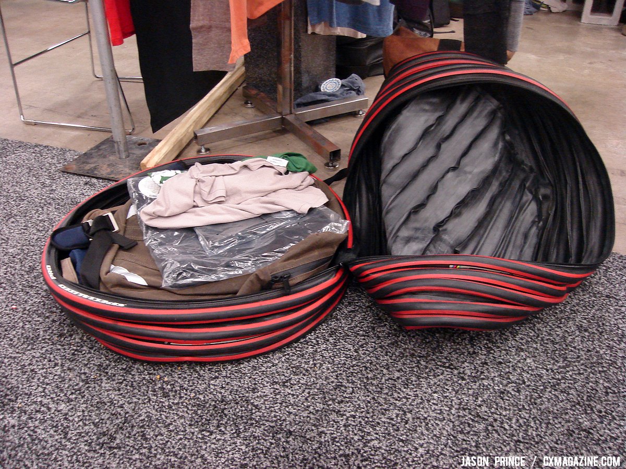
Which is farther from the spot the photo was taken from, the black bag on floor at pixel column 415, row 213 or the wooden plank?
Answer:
the wooden plank
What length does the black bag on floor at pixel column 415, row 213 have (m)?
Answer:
1.1 m
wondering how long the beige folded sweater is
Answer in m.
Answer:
0.4 m
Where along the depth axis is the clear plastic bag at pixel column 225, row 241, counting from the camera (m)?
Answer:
1.3 m
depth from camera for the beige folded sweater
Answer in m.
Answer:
1.4 m
